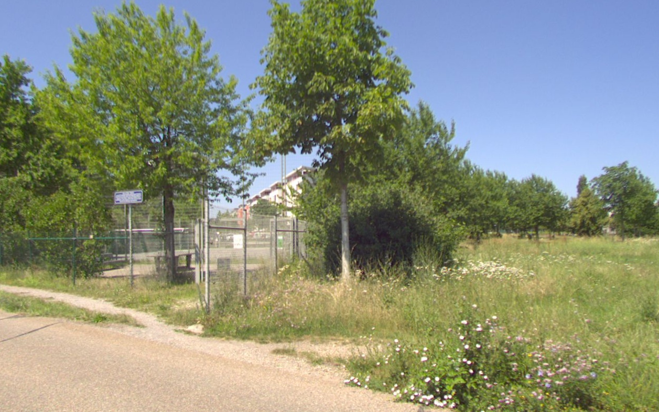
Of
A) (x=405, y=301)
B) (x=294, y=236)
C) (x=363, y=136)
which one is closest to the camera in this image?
(x=405, y=301)

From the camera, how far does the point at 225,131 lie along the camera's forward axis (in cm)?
1928

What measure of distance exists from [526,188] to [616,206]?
26.6 metres

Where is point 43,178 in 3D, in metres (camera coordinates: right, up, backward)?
(-14.73, 1.41, -25.81)

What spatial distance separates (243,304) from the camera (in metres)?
8.95

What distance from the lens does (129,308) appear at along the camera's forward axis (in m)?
10.9

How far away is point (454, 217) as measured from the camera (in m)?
14.6

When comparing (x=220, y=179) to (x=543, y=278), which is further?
(x=220, y=179)

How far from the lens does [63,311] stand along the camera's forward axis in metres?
9.66

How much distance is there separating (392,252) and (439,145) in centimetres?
1791

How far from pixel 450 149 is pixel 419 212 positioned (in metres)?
17.1

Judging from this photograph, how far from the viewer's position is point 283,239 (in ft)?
47.2

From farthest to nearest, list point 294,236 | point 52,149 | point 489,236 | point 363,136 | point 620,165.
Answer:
point 620,165, point 52,149, point 294,236, point 489,236, point 363,136

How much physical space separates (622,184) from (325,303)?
4935 centimetres

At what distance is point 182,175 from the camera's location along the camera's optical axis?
17372mm

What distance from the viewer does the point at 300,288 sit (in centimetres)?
909

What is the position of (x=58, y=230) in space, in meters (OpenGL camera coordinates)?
(-10.44, -0.91, -19.25)

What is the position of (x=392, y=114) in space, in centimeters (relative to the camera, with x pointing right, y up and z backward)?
(114, 162, -981)

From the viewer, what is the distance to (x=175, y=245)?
16.3 metres

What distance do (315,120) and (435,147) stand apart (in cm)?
2036

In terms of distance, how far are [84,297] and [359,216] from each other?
24.3 feet
